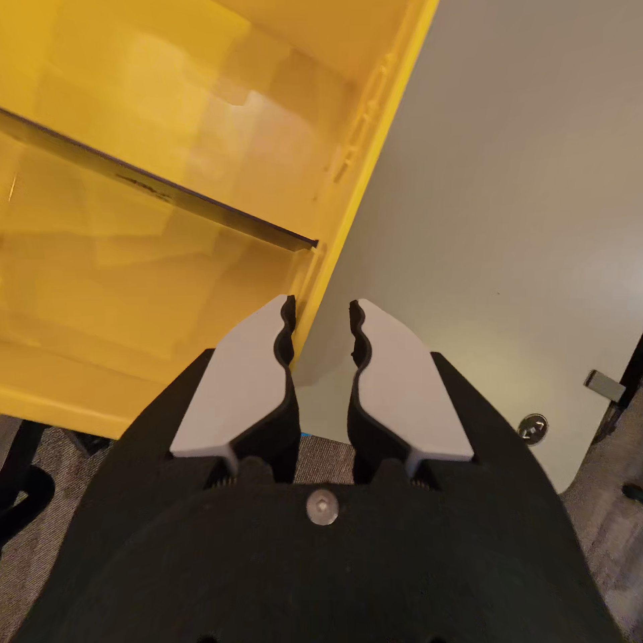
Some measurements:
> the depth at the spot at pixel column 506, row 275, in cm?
24.2 centimetres
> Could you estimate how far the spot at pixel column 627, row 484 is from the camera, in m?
1.272 metres
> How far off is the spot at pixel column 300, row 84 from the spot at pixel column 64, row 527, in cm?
138.7 centimetres
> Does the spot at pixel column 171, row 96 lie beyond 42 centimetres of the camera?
No
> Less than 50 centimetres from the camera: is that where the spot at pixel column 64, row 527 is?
No
